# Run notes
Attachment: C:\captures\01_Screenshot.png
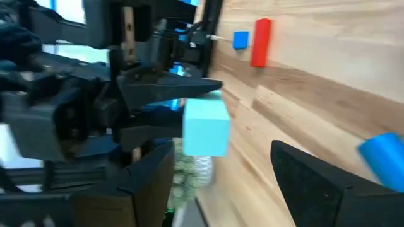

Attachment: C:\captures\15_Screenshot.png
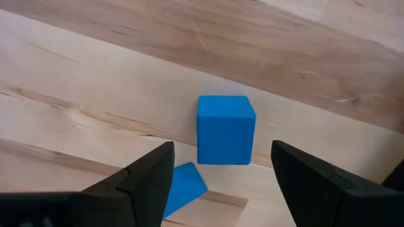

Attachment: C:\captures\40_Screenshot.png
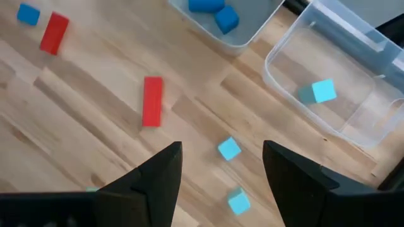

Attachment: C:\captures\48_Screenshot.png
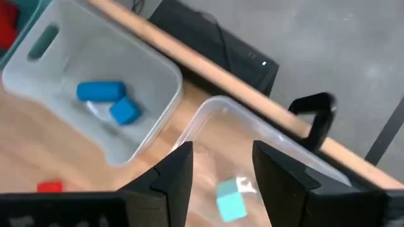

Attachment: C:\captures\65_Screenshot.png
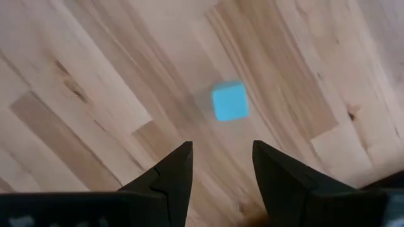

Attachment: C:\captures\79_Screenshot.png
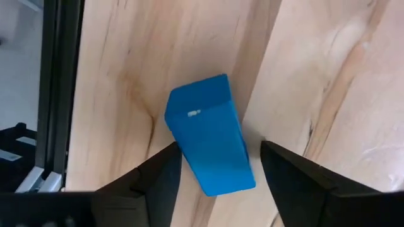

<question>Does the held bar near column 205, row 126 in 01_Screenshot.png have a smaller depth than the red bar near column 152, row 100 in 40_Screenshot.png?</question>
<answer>Yes.</answer>
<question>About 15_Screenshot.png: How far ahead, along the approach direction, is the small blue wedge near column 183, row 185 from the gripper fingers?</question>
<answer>About 3 centimetres.</answer>
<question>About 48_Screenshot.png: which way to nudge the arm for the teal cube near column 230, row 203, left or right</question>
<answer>Right.</answer>
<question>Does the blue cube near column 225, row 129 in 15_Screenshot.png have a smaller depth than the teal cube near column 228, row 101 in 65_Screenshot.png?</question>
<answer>Yes.</answer>
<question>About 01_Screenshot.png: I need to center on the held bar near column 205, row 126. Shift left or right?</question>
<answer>Left.</answer>
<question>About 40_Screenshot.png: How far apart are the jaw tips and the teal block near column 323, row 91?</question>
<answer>About 27 centimetres.</answer>
